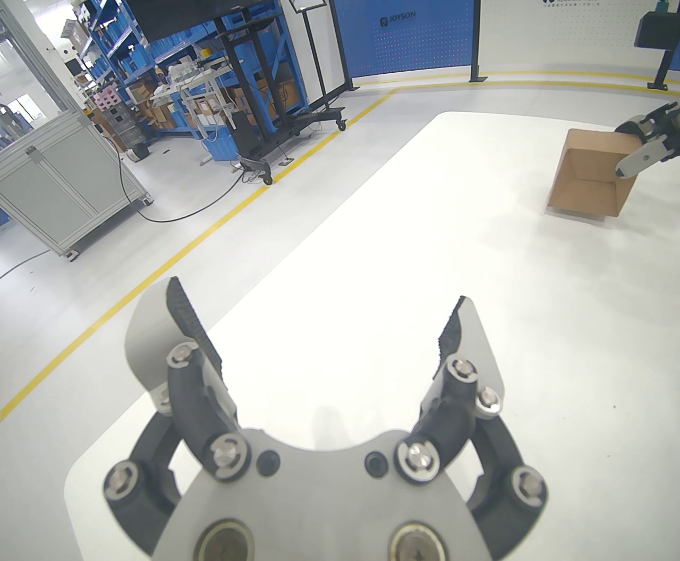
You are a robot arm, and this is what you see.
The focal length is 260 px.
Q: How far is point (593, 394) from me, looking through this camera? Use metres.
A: 0.206 m
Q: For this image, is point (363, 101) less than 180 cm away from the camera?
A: Nope
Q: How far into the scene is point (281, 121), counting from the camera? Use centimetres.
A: 233.4 cm
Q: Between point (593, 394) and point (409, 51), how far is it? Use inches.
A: 138.6 in
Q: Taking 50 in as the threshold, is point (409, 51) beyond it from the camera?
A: Yep
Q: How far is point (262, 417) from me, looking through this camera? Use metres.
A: 0.261 m
